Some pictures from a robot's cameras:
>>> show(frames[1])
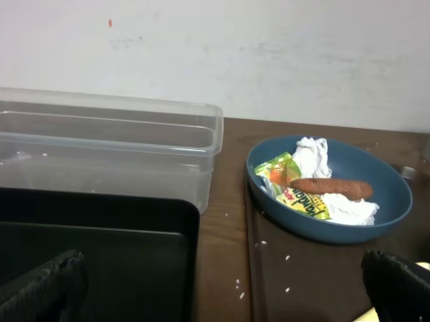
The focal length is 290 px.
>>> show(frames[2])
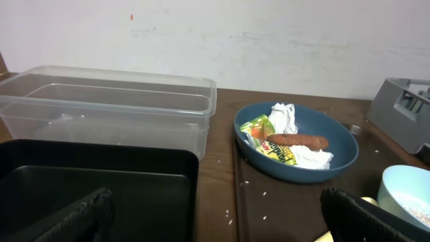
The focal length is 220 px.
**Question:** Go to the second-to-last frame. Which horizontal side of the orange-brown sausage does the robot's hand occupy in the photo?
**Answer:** left

